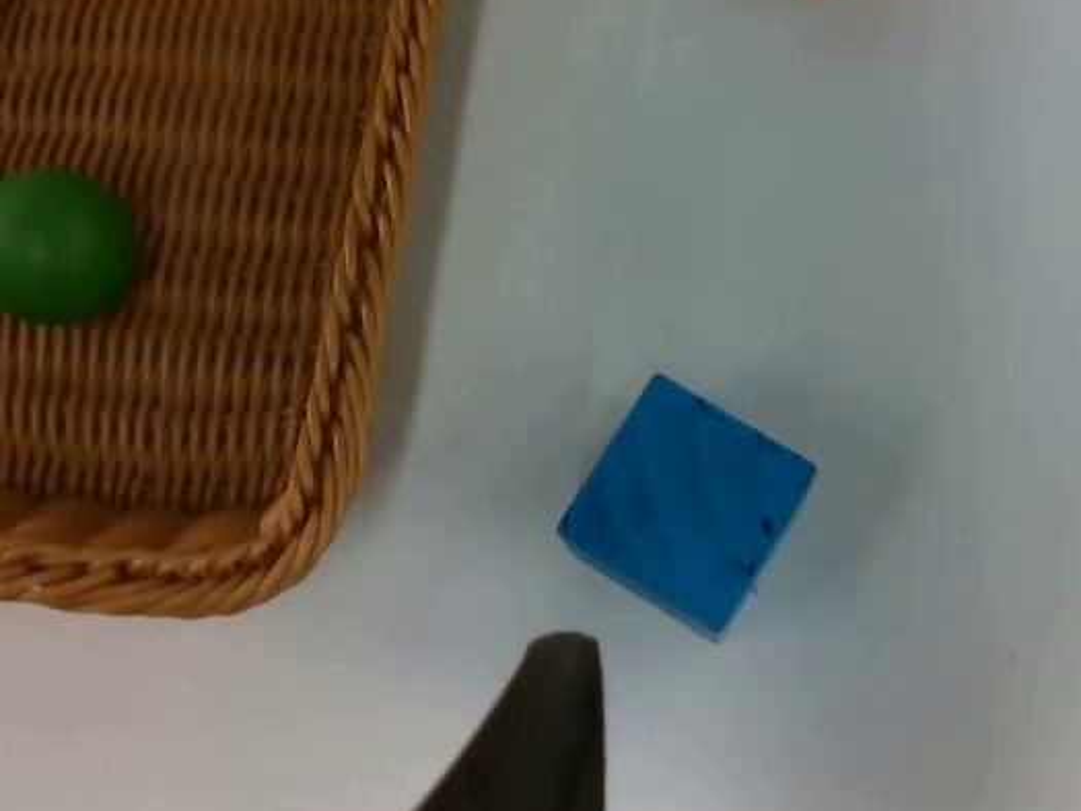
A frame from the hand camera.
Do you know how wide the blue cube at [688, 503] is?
Approximately 2.0 in
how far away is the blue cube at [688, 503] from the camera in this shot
Approximately 12.5 in
